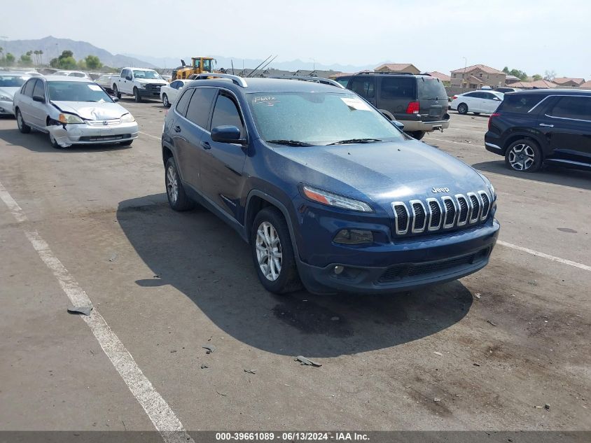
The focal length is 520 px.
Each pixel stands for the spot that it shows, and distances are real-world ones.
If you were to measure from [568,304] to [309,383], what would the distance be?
2.74 meters

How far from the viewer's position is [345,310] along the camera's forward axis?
4.54 m

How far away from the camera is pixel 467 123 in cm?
2371

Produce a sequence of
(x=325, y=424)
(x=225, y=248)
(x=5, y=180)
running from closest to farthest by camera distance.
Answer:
(x=325, y=424), (x=225, y=248), (x=5, y=180)

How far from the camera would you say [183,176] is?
6.75m

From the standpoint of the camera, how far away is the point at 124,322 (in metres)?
4.20

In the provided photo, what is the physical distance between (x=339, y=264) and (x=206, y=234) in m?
2.84

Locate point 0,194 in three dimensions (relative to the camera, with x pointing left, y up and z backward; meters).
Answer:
(4.58, 0.41, -8.04)

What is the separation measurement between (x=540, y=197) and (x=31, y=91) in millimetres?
12292

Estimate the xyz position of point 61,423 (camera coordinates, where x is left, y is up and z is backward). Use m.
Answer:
(1.37, -1.18, -3.02)

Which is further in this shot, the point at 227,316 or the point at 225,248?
the point at 225,248

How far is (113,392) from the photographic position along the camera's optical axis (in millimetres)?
3311

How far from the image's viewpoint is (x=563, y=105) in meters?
10.6

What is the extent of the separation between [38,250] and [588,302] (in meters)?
5.64

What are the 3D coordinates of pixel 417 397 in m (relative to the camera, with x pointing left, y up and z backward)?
(-0.79, -1.14, -3.35)

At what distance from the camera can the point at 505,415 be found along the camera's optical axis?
10.5ft

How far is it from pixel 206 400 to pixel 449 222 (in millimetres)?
2311

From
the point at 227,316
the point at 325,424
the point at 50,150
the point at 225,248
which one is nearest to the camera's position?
the point at 325,424

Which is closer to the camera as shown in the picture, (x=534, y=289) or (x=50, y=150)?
(x=534, y=289)

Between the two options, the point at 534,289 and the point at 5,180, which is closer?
the point at 534,289

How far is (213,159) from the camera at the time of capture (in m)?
5.66

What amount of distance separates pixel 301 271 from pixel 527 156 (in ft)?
28.9

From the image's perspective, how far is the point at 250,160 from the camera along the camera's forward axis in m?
4.90
